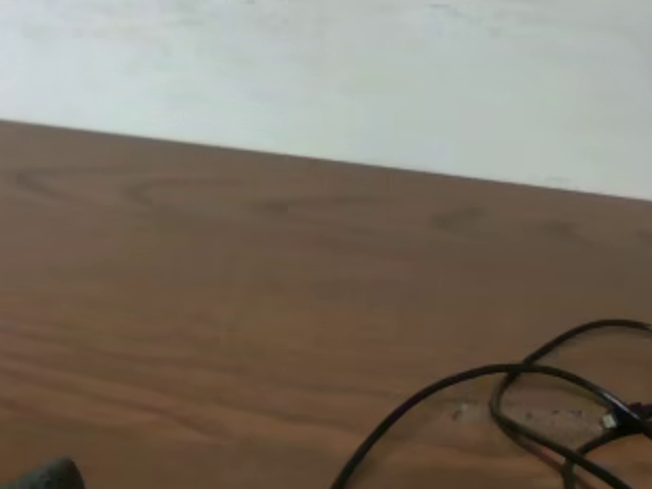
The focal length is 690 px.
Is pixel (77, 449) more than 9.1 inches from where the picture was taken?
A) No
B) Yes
B)

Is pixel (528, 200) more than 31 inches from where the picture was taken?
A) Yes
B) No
B)

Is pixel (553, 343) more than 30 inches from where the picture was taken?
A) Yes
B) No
B)

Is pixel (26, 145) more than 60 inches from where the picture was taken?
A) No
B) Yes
A)

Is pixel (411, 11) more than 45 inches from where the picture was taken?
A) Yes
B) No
B)

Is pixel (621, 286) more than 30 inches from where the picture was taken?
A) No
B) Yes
A)

